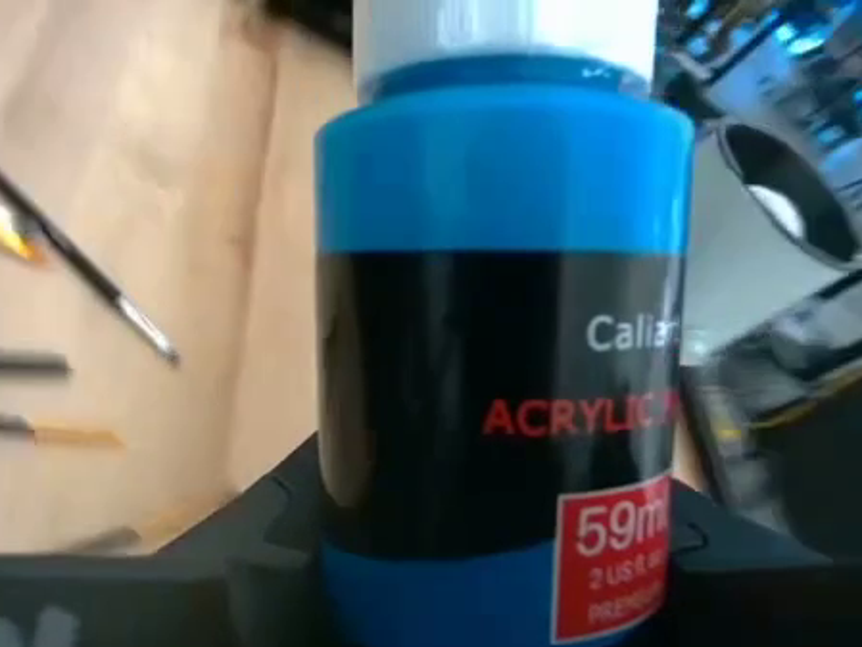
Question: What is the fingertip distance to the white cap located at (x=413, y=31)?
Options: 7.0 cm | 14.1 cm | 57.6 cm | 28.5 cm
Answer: 7.0 cm

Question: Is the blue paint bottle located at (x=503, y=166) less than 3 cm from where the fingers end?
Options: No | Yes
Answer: No

